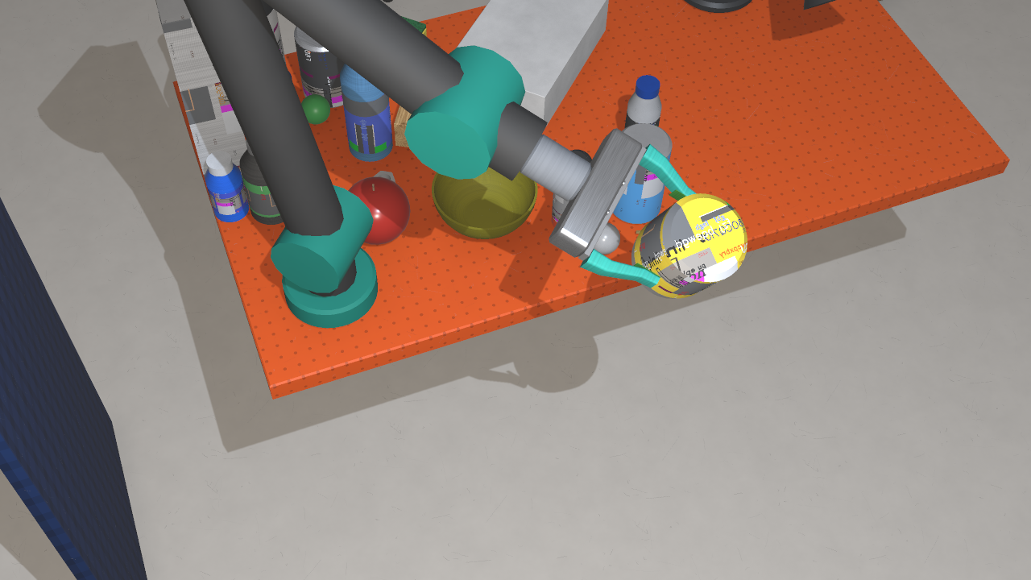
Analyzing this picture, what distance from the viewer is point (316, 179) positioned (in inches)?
50.60

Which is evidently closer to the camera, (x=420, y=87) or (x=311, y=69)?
(x=420, y=87)

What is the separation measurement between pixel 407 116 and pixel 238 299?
0.97 metres

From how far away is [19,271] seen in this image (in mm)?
1703

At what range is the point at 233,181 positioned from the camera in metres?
1.48

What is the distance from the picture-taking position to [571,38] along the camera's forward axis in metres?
1.64

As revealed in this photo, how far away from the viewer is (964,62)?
2869 millimetres

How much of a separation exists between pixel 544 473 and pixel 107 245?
3.372 feet

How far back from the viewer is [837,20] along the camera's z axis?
1773mm

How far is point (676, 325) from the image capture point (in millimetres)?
2408

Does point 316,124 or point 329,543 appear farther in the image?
point 329,543

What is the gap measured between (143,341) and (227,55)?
4.396 feet

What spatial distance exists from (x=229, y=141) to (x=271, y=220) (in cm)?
11.0

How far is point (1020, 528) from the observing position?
2167 millimetres

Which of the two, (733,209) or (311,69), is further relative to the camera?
(311,69)

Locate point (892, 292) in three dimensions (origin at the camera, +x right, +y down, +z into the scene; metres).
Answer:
(0.766, 0.006, 2.468)

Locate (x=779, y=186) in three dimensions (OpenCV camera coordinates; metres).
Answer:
(0.344, -0.135, 1.583)
